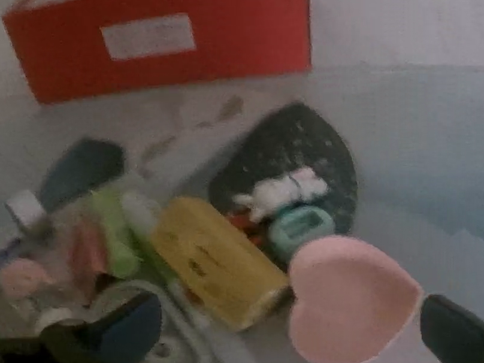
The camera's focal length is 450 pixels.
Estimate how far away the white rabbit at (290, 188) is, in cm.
27.9
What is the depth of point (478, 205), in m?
0.273
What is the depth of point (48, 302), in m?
0.217
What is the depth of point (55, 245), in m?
0.271
